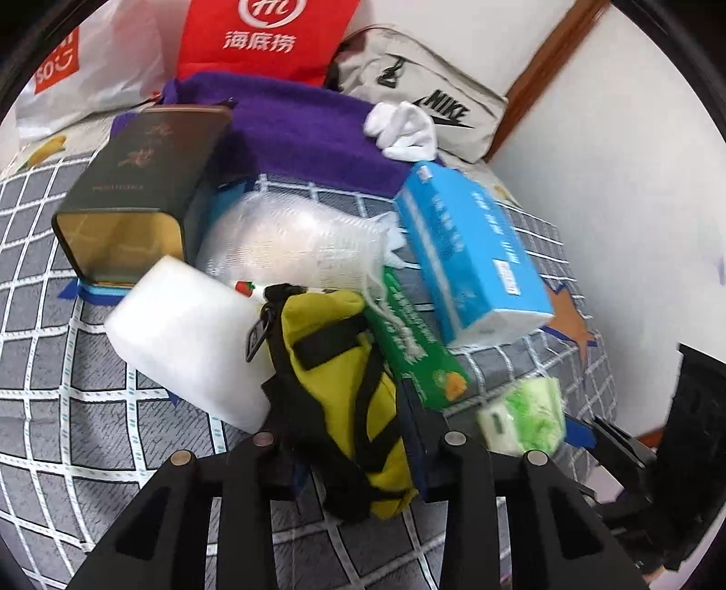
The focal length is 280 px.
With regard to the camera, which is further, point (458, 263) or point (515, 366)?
point (515, 366)

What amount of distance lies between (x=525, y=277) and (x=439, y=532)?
182 mm

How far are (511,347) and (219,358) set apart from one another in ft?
0.74

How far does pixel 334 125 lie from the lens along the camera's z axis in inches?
11.85

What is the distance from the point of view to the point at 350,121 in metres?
0.32

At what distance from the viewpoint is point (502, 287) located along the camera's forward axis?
0.16 m

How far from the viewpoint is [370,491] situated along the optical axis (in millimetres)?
88

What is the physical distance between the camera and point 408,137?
0.29 m

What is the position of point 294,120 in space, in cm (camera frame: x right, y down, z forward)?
(-7.9, -23.9, 27.5)

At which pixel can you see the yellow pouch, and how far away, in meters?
(345, 377), 0.104 meters

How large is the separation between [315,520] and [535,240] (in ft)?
1.52

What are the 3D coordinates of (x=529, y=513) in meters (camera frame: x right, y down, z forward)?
(0.042, 0.049, 0.046)

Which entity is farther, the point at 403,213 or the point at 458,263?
the point at 403,213

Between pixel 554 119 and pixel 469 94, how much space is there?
0.30 metres

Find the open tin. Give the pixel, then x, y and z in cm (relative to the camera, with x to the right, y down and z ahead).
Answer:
(136, 200), at (-9.4, -4.9, 8.3)

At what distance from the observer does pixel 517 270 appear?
0.577 feet

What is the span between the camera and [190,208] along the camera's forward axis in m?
0.11

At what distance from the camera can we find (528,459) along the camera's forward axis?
6.1cm

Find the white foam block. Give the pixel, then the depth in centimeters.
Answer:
[186,341], 9.6 centimeters

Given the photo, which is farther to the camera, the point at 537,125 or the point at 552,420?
the point at 537,125
